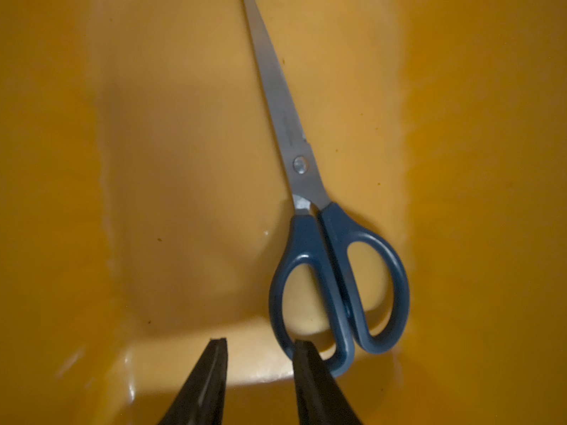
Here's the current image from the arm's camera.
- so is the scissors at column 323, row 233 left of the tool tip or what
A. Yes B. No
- B. No
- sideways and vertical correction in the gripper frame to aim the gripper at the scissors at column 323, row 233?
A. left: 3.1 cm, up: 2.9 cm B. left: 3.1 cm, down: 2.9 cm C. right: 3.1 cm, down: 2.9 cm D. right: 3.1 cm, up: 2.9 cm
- D. right: 3.1 cm, up: 2.9 cm
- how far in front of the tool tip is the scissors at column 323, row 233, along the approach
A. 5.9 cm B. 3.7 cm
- B. 3.7 cm
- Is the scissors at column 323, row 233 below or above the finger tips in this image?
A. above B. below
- A. above
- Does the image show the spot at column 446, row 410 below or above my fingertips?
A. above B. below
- B. below
